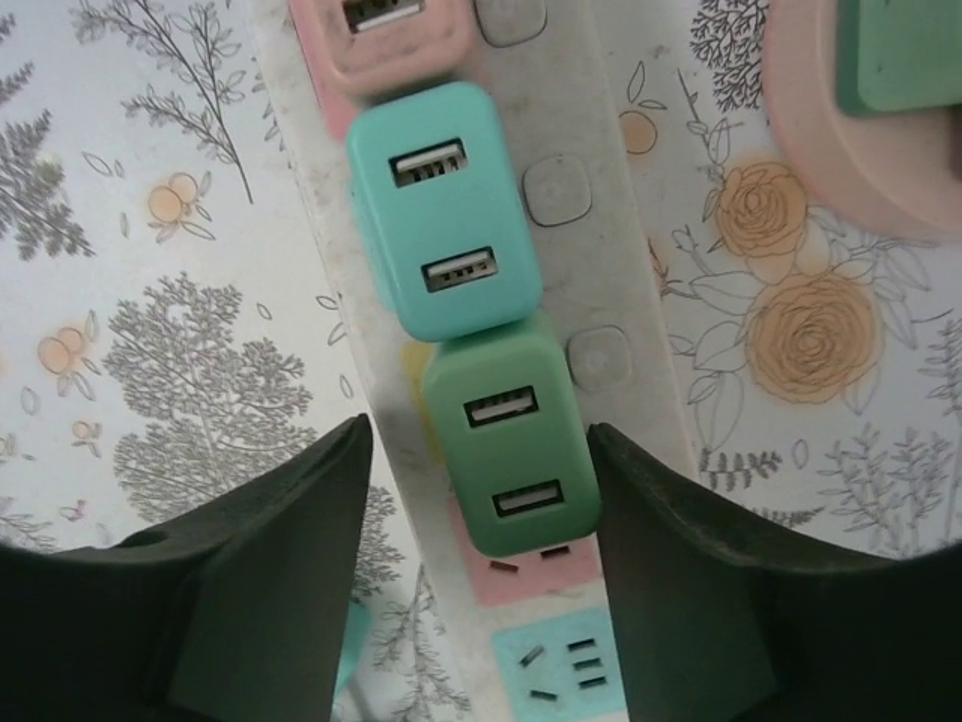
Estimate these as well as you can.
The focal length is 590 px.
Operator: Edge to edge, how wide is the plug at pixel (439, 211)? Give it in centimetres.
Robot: 2.7
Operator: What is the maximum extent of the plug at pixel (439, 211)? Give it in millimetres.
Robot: 39
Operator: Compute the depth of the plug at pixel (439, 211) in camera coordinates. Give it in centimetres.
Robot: 9.7
